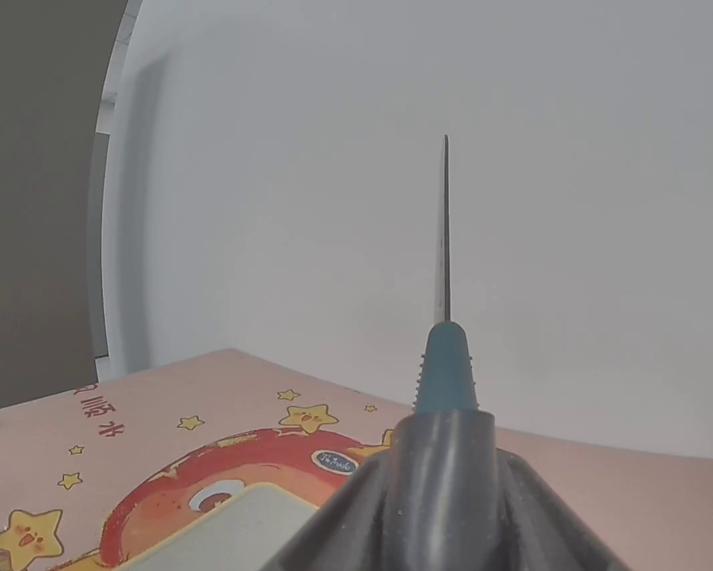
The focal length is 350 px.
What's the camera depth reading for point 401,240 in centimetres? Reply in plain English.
The camera is 51.8 cm from point 401,240.
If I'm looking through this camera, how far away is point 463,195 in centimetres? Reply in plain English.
Roughly 45.7 cm.
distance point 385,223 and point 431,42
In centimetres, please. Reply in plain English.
That's roughly 29.6 cm.
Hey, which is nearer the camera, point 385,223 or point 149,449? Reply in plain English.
Should be point 149,449.
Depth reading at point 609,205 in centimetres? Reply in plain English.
Somewhere near 34.8 cm.
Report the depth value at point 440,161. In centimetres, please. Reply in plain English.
That's 47.1 cm.
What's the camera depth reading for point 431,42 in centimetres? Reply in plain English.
Close to 45.7 cm.
